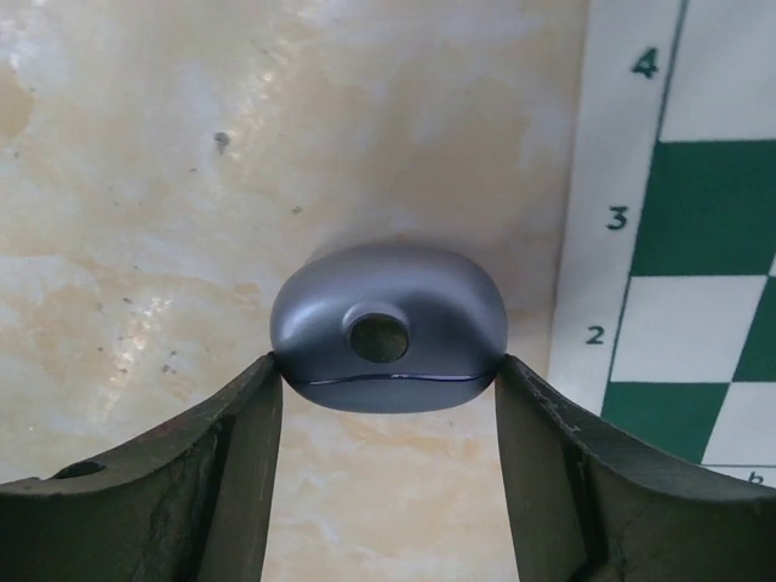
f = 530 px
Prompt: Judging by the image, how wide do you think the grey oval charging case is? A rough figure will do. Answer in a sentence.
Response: It measures about 6 centimetres.

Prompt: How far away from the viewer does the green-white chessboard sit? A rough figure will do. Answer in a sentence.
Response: That's 14 centimetres.

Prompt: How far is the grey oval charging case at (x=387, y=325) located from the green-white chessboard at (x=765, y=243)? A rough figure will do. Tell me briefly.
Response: Estimated: 10 centimetres.

